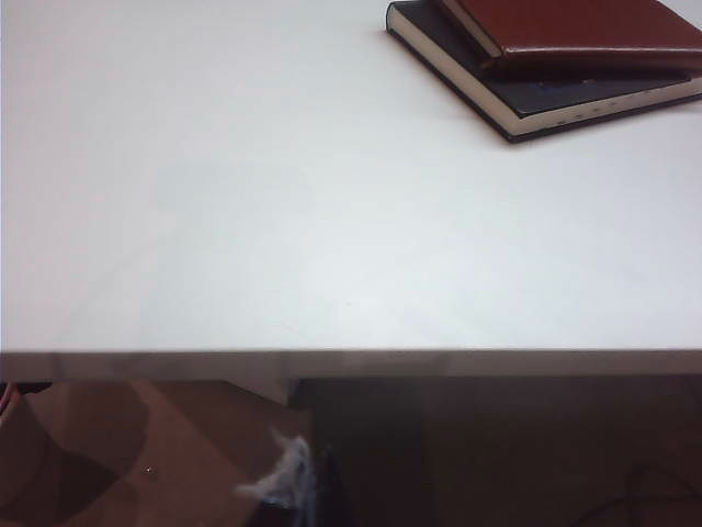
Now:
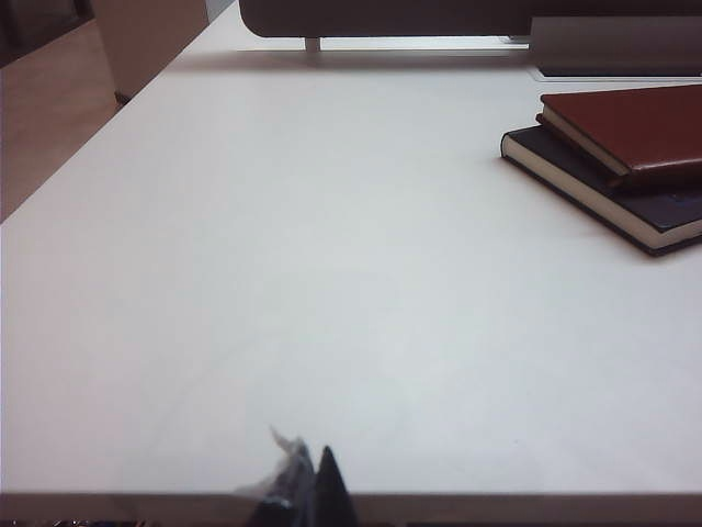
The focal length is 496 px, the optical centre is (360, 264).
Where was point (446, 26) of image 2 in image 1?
out of view
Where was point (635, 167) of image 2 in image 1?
[507, 49]
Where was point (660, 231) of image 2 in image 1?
[520, 116]
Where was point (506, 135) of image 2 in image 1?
[391, 5]
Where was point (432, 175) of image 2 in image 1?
[309, 41]
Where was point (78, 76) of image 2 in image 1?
out of view
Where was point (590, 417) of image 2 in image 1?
[422, 285]
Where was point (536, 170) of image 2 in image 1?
[417, 47]
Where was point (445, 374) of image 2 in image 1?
[290, 244]
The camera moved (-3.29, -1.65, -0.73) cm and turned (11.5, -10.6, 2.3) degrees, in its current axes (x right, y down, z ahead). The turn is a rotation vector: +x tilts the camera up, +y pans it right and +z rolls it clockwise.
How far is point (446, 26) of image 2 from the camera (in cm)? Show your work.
Match in image 1: out of view, so can't triangulate
Depth ≈ 73.2 cm
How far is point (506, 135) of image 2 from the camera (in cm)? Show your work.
Match in image 1: (391, 5)
Lens distortion: small
Without the rotation = (391, 5) rotated by (-11.5, 10.6, -2.3) degrees = (471, 114)
Parallax in x = 471 - 506 = -35 px
Pixels from centre = 471 - 360 = 111 px
Depth = (focal length · move right - pixels from centre · move ahead) / parallax = (496 · (-3.29) - 111 · (-0.73)) / (-35) = (-1631.84 - (-81.03)) / (-35) = -1550.81 / (-35) = 44.3 cm
